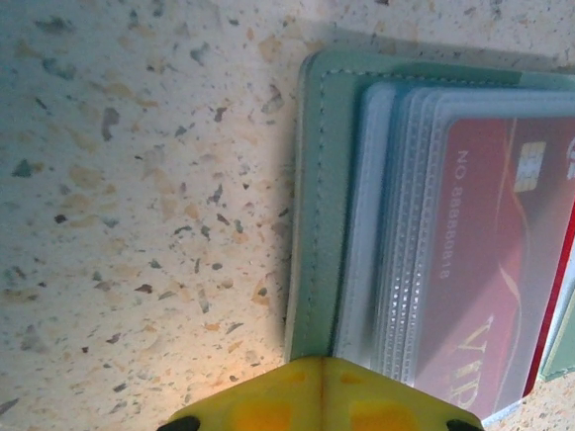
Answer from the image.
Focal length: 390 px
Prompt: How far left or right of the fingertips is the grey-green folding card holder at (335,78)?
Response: Right 0.2cm.

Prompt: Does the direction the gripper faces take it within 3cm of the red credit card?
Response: No.

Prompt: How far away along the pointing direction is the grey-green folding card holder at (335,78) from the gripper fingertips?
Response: 0.8cm.

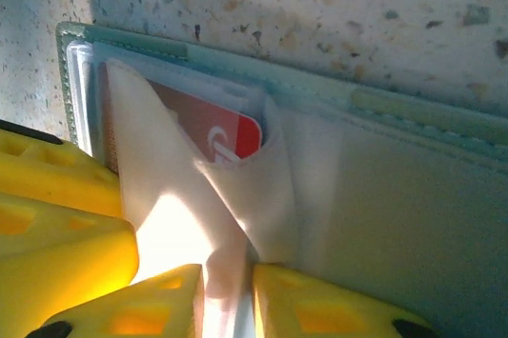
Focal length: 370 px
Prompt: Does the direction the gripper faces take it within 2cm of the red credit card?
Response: No.

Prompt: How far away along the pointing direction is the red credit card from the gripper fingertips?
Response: 1.0cm.

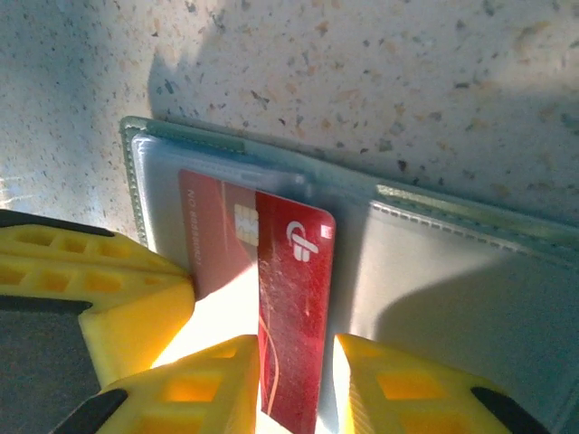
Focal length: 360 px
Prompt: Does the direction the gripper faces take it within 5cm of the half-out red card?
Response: Yes.

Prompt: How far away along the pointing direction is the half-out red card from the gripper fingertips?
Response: 2.1cm.

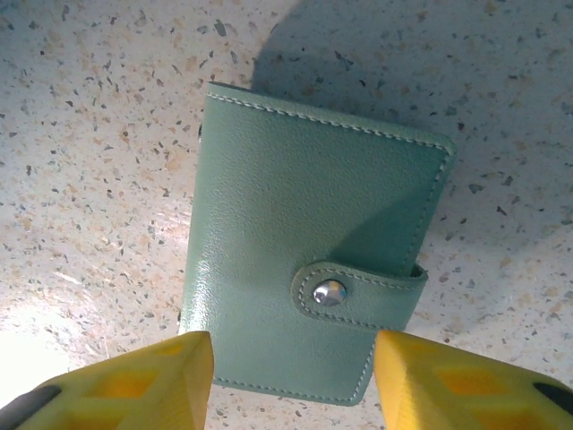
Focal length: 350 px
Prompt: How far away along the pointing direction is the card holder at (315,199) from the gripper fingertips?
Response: 2.7cm.

